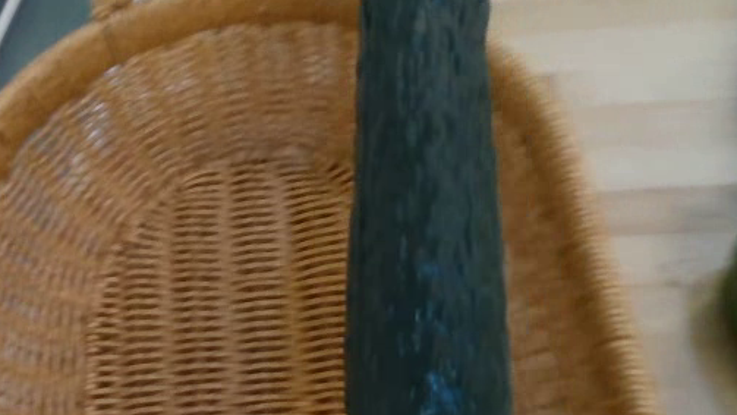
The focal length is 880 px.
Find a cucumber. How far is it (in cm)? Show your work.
Pixel: (430, 399)
Endpoints: (348, 304), (504, 302)
Apparent size = √((504 - 348)² + (304 - 302)²) = 156 px
Real size ≈ 3.0 cm
Depth = focal length · real size / apparent size = 880 · 3.0 / 156 = 16.9 cm
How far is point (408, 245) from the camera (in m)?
0.165
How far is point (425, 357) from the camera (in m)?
0.158
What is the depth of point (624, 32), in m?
0.447
